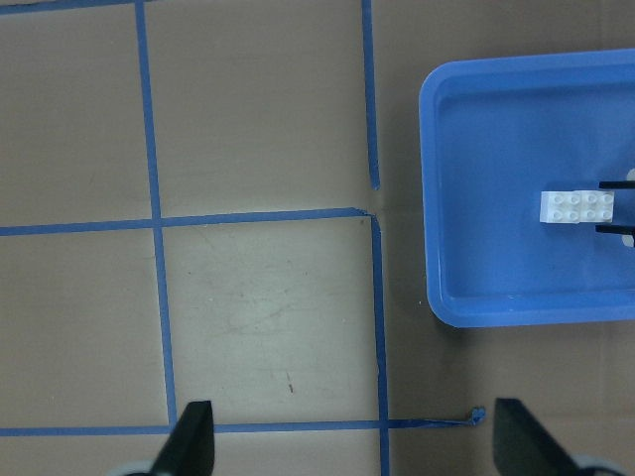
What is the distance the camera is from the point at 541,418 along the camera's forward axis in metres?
0.51

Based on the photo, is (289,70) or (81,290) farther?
(81,290)

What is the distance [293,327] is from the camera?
0.52 meters

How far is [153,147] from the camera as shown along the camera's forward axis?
0.51 metres

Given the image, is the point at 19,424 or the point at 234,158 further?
the point at 19,424

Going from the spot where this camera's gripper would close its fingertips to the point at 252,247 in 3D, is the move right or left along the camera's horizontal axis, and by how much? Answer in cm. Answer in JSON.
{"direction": "left", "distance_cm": 8.9}

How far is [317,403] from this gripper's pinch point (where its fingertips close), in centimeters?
38.6

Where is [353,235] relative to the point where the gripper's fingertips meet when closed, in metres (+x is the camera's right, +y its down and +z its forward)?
(0.023, -0.060, 0.343)

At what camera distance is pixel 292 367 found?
0.52 m

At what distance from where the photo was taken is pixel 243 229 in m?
0.51

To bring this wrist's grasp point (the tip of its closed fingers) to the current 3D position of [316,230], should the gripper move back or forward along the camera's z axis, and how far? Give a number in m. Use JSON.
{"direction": "forward", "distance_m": 0.346}

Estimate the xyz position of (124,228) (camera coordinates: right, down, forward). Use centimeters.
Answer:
(-22.3, -1.0, 51.8)

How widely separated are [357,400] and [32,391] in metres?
0.38

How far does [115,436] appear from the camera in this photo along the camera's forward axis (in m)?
0.54

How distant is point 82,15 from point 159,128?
14.8 cm

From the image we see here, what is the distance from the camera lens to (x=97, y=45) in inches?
19.76

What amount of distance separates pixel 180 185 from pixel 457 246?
1.025ft

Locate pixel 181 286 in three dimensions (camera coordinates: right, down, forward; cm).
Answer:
(-16.0, 5.5, 52.0)

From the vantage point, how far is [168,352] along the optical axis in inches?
20.78

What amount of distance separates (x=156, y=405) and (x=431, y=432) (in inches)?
12.50

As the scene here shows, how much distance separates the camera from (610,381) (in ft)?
1.64

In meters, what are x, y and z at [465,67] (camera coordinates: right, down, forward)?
(0.141, -0.166, 0.448)

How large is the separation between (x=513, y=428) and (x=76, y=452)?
0.58 meters

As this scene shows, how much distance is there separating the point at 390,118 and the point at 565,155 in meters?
0.19
